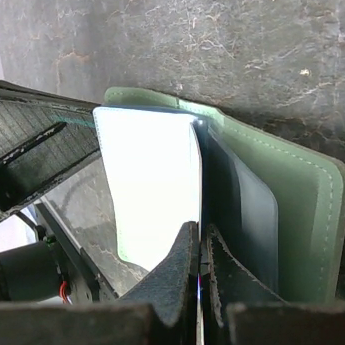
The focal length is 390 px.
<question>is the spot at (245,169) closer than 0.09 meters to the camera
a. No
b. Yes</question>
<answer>a.</answer>
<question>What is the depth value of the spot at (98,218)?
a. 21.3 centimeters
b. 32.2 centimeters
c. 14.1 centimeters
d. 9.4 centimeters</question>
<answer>b.</answer>
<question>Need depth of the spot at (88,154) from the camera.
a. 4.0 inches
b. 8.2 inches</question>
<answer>b.</answer>
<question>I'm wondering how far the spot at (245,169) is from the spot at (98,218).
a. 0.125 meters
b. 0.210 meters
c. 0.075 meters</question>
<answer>b.</answer>
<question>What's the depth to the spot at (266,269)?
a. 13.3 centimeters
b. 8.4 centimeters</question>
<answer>a.</answer>
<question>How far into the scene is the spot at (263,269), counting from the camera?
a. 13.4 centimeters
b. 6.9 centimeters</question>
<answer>a.</answer>
